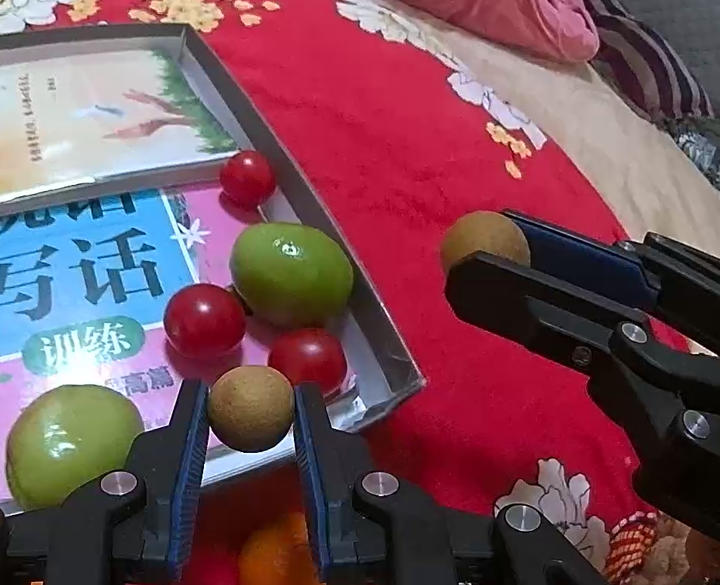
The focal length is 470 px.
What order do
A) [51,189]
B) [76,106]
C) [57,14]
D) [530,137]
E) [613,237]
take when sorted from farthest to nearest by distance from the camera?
1. [530,137]
2. [613,237]
3. [57,14]
4. [76,106]
5. [51,189]

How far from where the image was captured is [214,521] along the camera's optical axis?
150mm

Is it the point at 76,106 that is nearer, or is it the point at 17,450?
the point at 17,450

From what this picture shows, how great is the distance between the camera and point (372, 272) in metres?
0.245

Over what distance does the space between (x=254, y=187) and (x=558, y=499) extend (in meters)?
0.225

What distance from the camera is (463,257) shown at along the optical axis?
117 mm

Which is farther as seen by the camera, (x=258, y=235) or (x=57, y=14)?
(x=57, y=14)

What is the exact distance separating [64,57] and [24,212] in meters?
0.145

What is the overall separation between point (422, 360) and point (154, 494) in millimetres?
167

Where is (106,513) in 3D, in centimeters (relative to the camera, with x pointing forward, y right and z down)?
(6.1, -3.9, 3.7)

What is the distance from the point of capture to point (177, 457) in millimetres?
81

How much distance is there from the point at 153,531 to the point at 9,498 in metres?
0.102

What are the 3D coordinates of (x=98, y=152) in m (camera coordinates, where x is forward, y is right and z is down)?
(0.204, -0.132, -0.073)

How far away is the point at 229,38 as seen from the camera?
0.326 meters

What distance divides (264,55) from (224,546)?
0.333m

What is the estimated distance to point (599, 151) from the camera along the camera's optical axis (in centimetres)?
52.7

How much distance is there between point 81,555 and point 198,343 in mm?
116

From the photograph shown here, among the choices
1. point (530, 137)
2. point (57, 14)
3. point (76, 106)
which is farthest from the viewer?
point (530, 137)

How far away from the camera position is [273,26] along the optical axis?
0.357 meters

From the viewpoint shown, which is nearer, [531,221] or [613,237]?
[531,221]

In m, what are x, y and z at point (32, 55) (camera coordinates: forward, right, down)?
(0.225, -0.211, -0.162)

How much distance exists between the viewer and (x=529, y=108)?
0.500m

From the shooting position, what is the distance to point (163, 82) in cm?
26.4
